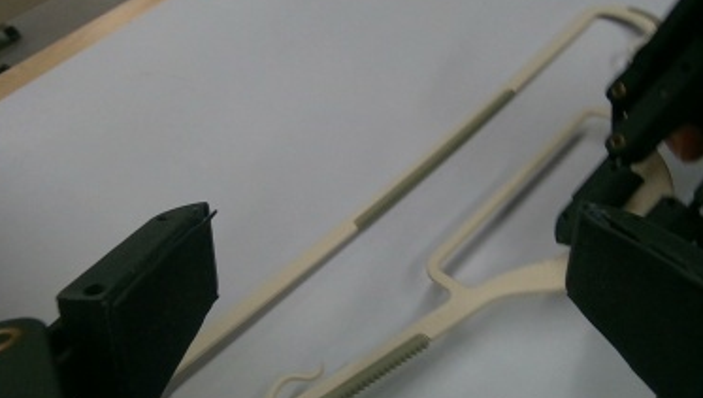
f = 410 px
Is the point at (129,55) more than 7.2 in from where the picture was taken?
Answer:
Yes
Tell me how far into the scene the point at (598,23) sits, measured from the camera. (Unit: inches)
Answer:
About 12.5 in
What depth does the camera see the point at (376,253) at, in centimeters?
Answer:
About 22.0 cm
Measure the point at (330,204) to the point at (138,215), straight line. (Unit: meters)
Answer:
About 0.122 m
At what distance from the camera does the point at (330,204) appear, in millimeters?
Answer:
About 244 mm
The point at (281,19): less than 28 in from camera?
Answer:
Yes
